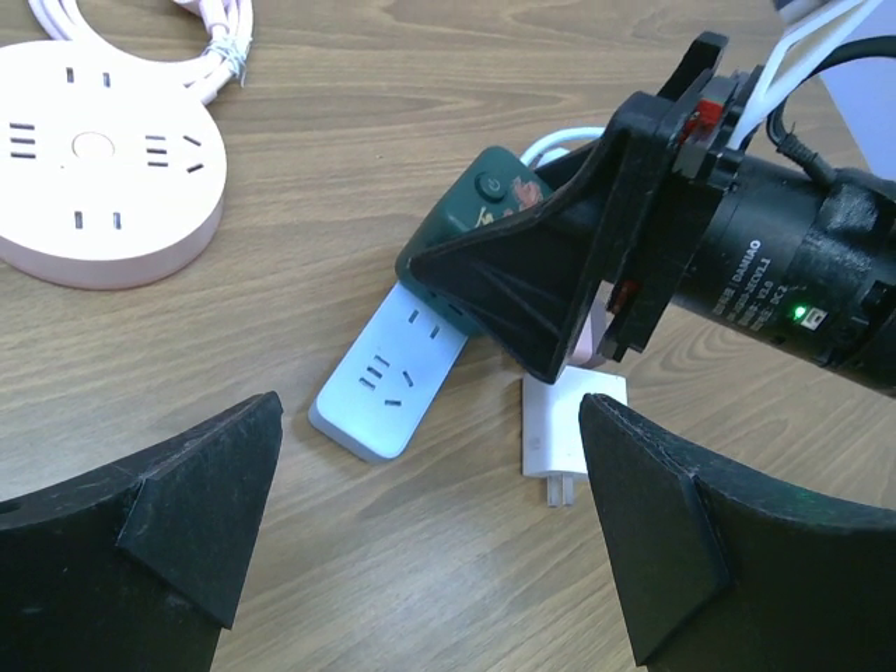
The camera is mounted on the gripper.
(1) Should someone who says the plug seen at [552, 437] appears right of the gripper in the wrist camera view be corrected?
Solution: No
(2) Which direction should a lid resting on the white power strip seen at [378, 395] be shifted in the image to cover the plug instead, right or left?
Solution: Right
